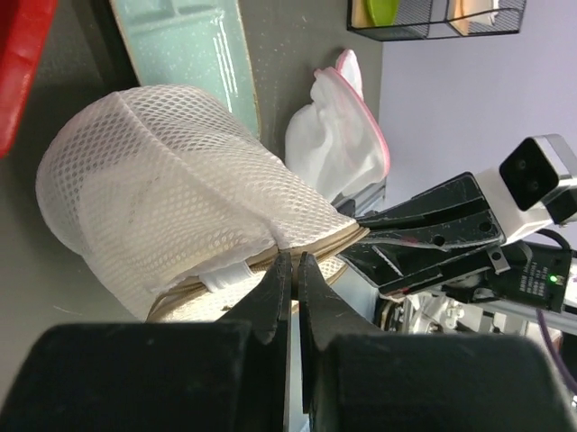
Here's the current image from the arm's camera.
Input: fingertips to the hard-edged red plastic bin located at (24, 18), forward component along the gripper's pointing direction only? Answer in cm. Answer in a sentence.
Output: It's 9.1 cm.
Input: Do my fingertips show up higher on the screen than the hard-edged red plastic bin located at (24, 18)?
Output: No.
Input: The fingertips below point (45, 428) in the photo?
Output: No.
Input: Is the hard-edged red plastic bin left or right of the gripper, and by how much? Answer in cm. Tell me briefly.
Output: From here, 12.6 cm to the left.
